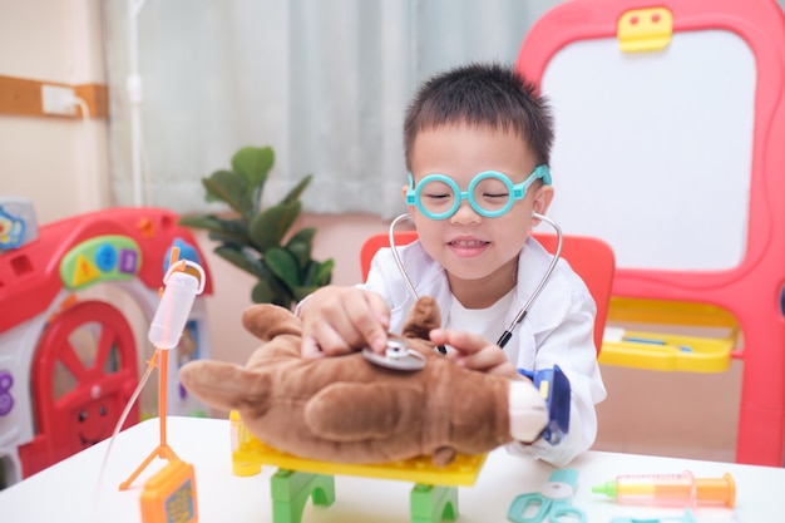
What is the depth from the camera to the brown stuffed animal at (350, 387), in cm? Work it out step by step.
Opposite edges: (197, 397), (529, 383)
True span parallel to the image plane ≈ 22.0 cm
Span in pixels = √((529 − 197)² + (397 − 383)²) = 332 px
Focal length ≈ 660 px
Depth = focal length × true span ÷ span in pixels = 660 × 22.0 ÷ 332 = 43.7 cm
